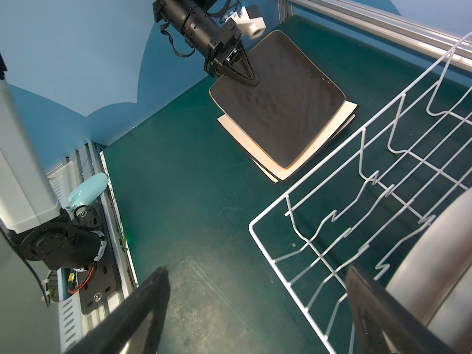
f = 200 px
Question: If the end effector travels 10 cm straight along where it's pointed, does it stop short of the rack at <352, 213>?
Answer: Yep

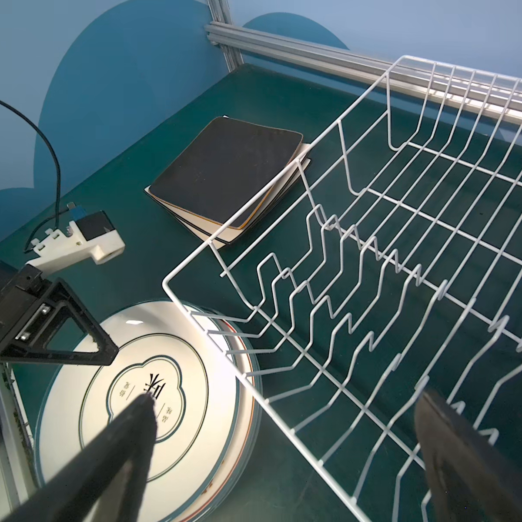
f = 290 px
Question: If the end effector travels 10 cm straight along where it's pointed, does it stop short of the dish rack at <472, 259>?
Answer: Yep

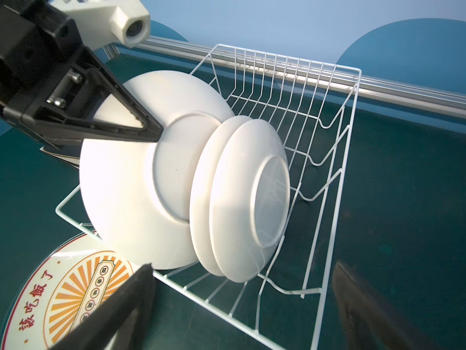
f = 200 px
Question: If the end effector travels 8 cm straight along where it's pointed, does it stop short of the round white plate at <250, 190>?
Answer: Yep

